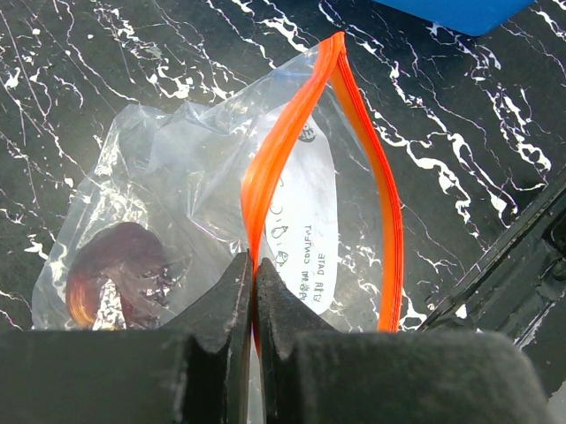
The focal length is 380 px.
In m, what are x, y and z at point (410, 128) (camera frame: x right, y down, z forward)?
(0.131, -0.086, 0.404)

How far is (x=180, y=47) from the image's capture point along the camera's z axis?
1.213ft

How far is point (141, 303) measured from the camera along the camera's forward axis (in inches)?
12.28

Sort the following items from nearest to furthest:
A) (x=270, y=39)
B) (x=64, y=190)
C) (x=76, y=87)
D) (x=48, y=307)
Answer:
1. (x=48, y=307)
2. (x=64, y=190)
3. (x=76, y=87)
4. (x=270, y=39)

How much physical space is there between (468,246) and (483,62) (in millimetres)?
215

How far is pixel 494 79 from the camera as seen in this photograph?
44.2 centimetres

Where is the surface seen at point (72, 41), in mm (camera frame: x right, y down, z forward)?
(-199, -162, 348)

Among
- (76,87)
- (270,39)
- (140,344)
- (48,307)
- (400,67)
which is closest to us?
(140,344)

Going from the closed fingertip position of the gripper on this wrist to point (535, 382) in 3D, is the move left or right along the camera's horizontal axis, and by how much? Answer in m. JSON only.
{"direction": "right", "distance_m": 0.032}

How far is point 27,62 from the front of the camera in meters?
0.334

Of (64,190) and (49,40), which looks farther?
(49,40)

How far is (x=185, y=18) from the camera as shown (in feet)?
1.240

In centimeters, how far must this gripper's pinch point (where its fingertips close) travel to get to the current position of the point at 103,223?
22.3

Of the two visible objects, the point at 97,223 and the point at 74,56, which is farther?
the point at 74,56

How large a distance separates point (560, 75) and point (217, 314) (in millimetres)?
539

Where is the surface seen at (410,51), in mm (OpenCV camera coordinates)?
(139, -175, 426)

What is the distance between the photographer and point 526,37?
1.530 ft

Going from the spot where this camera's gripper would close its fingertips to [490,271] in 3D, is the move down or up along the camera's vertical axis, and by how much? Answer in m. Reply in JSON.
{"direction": "down", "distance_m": 0.039}

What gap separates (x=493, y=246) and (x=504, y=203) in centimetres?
4.9

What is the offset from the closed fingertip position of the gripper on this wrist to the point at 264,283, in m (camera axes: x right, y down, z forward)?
(0.006, 0.001, -0.036)

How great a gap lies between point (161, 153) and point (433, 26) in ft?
1.100

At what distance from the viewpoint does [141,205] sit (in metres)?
0.329

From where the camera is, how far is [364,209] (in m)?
0.372

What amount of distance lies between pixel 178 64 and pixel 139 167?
0.366 feet

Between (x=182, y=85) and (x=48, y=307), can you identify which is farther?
(x=182, y=85)

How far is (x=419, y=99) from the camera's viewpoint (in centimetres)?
41.4

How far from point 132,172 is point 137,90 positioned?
82 mm
